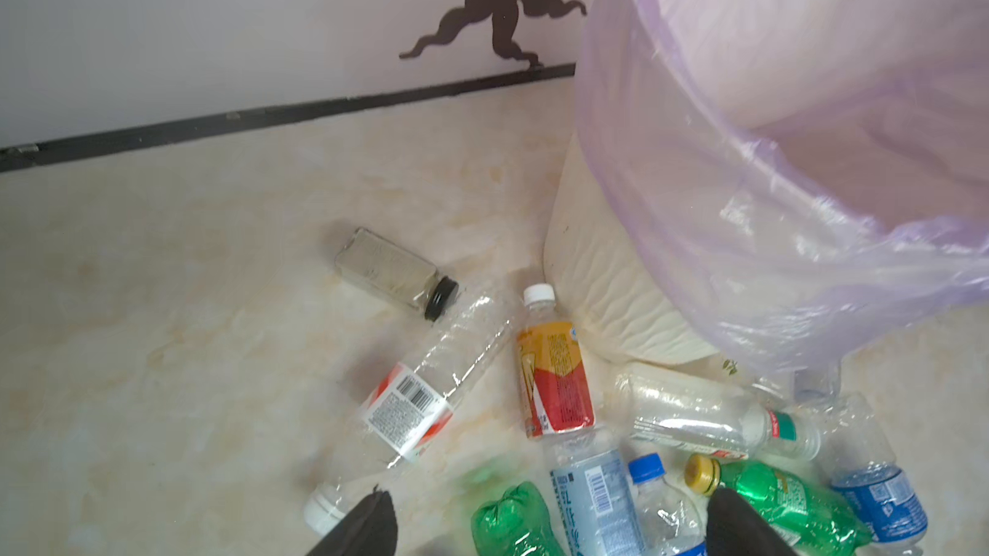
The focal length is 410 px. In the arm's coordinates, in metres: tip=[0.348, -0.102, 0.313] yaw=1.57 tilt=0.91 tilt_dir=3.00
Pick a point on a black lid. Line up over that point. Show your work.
Black lid: pixel (448, 285)
Where the gripper would land: (485, 496)
Error right in the image ~ -0.045 m
Error up in the image ~ 0.168 m
Image right, in the arm's axes = (cos(yaw), sin(yaw)) = (cos(1.57), sin(1.57)) = (0.001, 1.000)
Image up, in the arm's axes = (-sin(yaw), cos(yaw)) = (-1.000, 0.001)
Move = error right * image right + error up * image up = -0.045 * (0.001, 1.000) + 0.168 * (-1.000, 0.001) = (-0.168, -0.045) m
New position = tip + move = (0.348, -0.102) + (-0.168, -0.045) = (0.180, -0.147) m
Length of the move = sqrt((-0.168)**2 + (-0.045)**2) = 0.174 m
Already lined up (within 0.02 m)? 0.174 >= 0.02, so no
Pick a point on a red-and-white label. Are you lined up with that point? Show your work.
Red-and-white label: pixel (407, 413)
Where the gripper would land: (485, 496)
Error right in the image ~ -0.065 m
Error up in the image ~ 0.055 m
Image right, in the arm's axes = (cos(yaw), sin(yaw)) = (cos(1.57), sin(1.57)) = (0.001, 1.000)
Image up, in the arm's axes = (-sin(yaw), cos(yaw)) = (-1.000, 0.001)
Move = error right * image right + error up * image up = -0.065 * (0.001, 1.000) + 0.055 * (-1.000, 0.001) = (-0.055, -0.065) m
New position = tip + move = (0.348, -0.102) + (-0.055, -0.065) = (0.293, -0.167) m
Length of the move = sqrt((-0.055)**2 + (-0.065)**2) = 0.085 m
Lined up (within 0.02 m)? 0.085 >= 0.02, so no
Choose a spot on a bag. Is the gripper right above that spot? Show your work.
Bag: pixel (845, 157)
Where the gripper would land: (485, 496)
Error right in the image ~ 0.277 m
Error up in the image ~ 0.240 m
Image right, in the arm's axes = (cos(yaw), sin(yaw)) = (cos(1.57), sin(1.57)) = (0.001, 1.000)
Image up, in the arm's axes = (-sin(yaw), cos(yaw)) = (-1.000, 0.001)
Move = error right * image right + error up * image up = 0.277 * (0.001, 1.000) + 0.240 * (-1.000, 0.001) = (-0.240, 0.277) m
New position = tip + move = (0.348, -0.102) + (-0.240, 0.277) = (0.108, 0.175) m
Length of the move = sqrt((-0.240)**2 + 0.277**2) = 0.367 m
Lined up (within 0.02 m)? 0.367 >= 0.02, so no
